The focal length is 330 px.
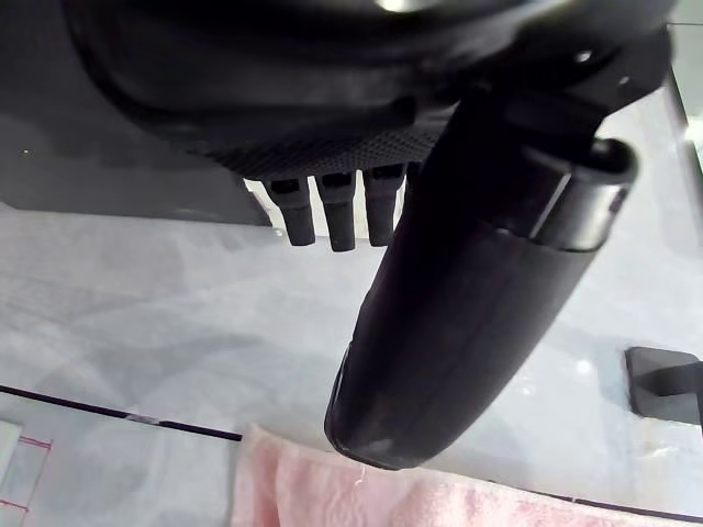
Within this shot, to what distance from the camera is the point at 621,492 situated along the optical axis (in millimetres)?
255

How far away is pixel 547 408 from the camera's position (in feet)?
0.897

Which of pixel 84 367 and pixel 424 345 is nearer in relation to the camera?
pixel 424 345

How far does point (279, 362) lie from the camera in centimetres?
29.3

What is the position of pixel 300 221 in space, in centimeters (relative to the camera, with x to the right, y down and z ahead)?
(-3.2, -2.6, 15.5)

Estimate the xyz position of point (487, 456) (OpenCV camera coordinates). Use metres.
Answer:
(0.093, 0.140, 0.262)

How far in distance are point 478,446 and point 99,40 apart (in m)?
0.302

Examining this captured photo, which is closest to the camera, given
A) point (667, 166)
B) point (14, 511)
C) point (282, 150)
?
point (282, 150)

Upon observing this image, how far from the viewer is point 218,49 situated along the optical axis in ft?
0.135

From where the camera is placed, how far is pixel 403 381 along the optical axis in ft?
0.179

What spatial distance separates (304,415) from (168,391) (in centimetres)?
12.2

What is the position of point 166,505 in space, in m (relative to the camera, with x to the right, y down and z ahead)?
(-0.154, 0.174, 0.255)

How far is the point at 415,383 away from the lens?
5.4 cm

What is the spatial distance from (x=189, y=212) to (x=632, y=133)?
1.619 ft

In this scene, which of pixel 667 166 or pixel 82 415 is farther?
pixel 667 166

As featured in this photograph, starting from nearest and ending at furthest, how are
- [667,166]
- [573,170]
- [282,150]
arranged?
[573,170] < [282,150] < [667,166]

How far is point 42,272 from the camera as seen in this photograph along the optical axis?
340 millimetres

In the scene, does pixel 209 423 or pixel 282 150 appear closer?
pixel 282 150

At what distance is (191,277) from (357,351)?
31.9 cm

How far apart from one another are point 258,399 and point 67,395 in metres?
0.173

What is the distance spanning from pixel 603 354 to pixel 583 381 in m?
0.033

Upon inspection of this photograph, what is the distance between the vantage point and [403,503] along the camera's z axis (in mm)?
241

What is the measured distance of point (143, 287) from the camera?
0.328 meters
